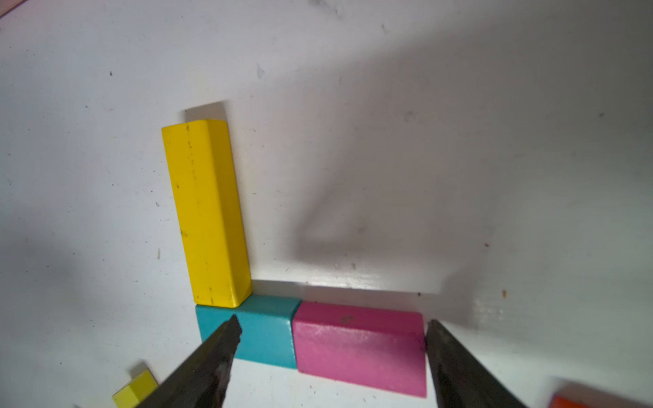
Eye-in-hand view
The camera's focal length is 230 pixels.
Query: Say whether the point at x=148, y=225 is located less than 120 millimetres from the camera that shot this. True or false?
Result: False.
Query: Estimate the distance between the camera and the point at x=131, y=52. In mm, please.
Result: 128
Query: Is there a teal block in view? True or false?
Result: True.
